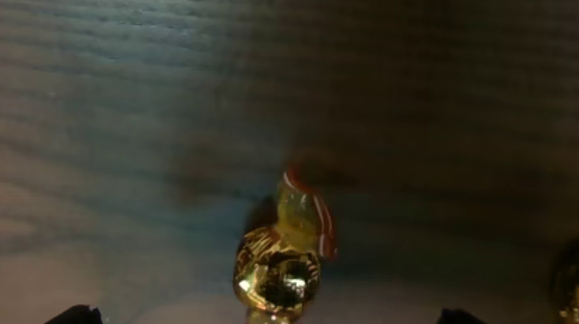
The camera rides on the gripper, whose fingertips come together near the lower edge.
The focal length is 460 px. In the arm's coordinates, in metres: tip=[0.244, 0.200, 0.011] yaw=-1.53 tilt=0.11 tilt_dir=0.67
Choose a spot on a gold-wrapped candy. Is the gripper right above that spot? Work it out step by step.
Gold-wrapped candy: pixel (277, 265)
Where the gripper would land: (280, 271)
Gap right in the picture ≈ -0.001 m
Gap up in the picture ≈ 0.001 m
Picture right, in the arm's axes = (cos(yaw), sin(yaw)) = (cos(-1.53), sin(-1.53)) = (0.041, -0.999)
Picture up, in the arm's axes = (-sin(yaw), cos(yaw)) = (0.999, 0.041)
Move = gap right · picture right + gap up · picture up = -0.001 · (0.041, -0.999) + 0.001 · (0.999, 0.041) = (0.001, 0.001) m
Goal = tip + move = (0.244, 0.200) + (0.001, 0.001) = (0.245, 0.201) m
Distance to move = √(0.001² + 0.001²) = 0.001 m
Lined up (within 0.02 m)? 0.001 < 0.02, so yes
